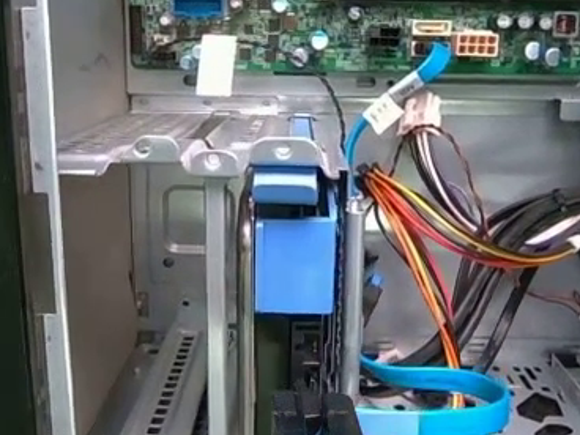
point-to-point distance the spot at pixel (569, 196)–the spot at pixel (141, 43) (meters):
0.200
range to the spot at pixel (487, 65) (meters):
0.289
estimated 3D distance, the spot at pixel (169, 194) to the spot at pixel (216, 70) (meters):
0.108
